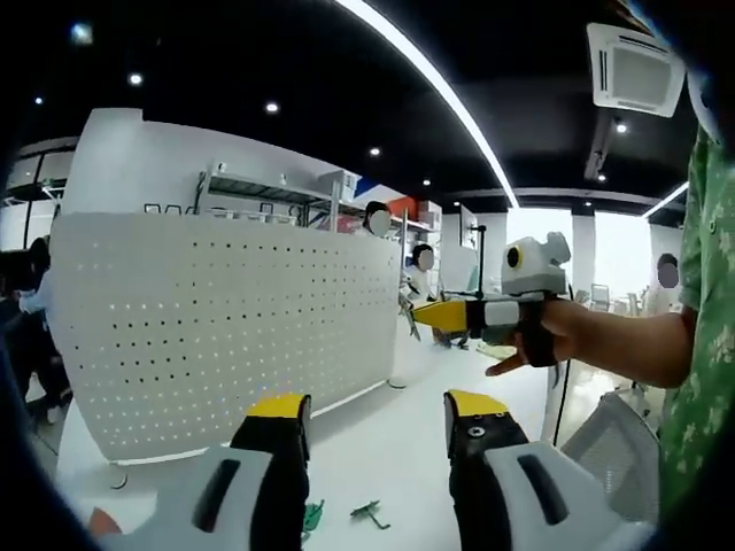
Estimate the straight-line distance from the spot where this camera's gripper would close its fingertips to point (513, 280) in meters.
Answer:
0.205

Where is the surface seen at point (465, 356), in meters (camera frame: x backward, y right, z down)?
(-0.825, 0.339, 0.279)

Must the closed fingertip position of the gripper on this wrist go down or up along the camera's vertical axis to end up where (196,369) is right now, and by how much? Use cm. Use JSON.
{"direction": "down", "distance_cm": 7.6}

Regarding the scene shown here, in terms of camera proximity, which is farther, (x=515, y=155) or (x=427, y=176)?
(x=427, y=176)

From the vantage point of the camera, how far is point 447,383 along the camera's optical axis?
0.618 metres

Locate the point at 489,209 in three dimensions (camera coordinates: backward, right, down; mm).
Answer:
(-5398, 2890, -1791)

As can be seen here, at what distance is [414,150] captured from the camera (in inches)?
135.71

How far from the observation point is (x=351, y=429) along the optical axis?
40.9cm

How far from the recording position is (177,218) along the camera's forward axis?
0.232 metres

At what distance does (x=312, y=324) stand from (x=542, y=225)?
586.2 cm

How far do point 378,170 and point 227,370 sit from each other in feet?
14.375

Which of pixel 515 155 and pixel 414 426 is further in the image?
pixel 515 155

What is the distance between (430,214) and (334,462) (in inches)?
202.52

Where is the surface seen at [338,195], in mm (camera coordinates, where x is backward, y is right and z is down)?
(-2716, -421, -1005)

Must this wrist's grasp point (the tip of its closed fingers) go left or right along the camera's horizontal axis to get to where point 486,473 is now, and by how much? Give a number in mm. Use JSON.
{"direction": "right", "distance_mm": 35}

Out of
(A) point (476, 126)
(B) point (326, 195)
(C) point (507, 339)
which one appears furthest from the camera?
(B) point (326, 195)

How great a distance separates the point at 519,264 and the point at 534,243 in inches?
1.14

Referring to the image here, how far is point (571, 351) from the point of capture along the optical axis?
0.192m

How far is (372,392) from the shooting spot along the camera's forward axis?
56.9cm

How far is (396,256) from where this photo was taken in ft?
2.007

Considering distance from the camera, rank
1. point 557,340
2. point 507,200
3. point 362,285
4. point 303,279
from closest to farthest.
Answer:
1. point 557,340
2. point 303,279
3. point 362,285
4. point 507,200

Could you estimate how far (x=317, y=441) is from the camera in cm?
36.3

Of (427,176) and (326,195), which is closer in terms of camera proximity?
(326,195)

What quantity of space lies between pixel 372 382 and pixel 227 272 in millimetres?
444

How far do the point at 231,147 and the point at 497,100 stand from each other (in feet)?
10.256

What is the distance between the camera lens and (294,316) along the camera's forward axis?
1.300ft

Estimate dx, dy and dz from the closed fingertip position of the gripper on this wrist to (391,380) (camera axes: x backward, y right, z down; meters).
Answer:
(-0.506, 0.049, 0.223)
